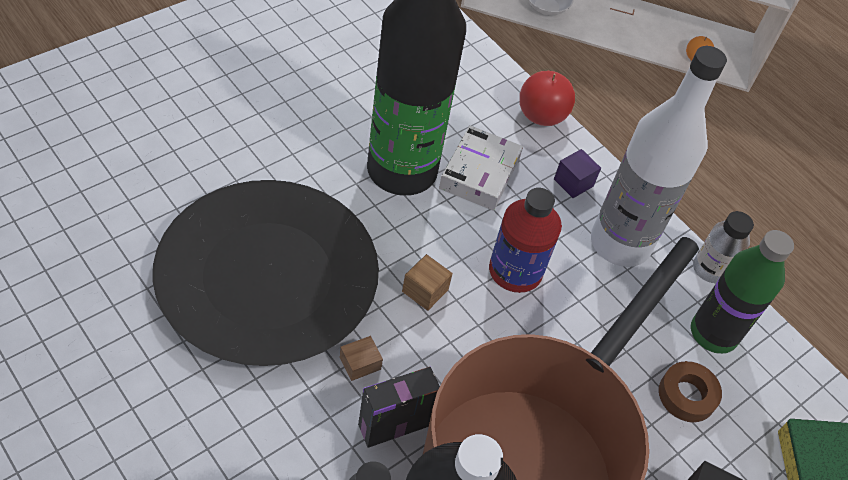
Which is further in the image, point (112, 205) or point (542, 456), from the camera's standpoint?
point (112, 205)

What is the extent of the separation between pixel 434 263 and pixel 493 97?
0.31 m

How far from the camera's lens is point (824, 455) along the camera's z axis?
98.1 centimetres

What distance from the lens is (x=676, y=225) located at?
3.859ft

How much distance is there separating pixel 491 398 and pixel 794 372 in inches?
13.79

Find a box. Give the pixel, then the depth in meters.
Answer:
[397, 406], 0.905 meters

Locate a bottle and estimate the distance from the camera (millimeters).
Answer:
[525,242], 1016 millimeters

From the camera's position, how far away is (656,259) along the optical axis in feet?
3.75

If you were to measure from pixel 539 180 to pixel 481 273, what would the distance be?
0.17 m

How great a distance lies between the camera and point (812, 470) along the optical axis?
3.182 feet

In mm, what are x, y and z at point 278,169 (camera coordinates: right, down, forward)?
(-175, -85, 1155)

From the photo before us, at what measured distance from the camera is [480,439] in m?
0.64

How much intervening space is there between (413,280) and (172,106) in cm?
39.8

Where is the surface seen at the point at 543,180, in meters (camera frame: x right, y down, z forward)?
(0.149, -0.074, 1.194)

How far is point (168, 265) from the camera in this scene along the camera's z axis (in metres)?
1.04

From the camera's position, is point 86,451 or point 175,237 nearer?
point 86,451

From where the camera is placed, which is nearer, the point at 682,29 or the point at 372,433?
the point at 372,433

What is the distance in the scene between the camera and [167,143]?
1158mm

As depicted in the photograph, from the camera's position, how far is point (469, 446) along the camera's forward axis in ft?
2.10
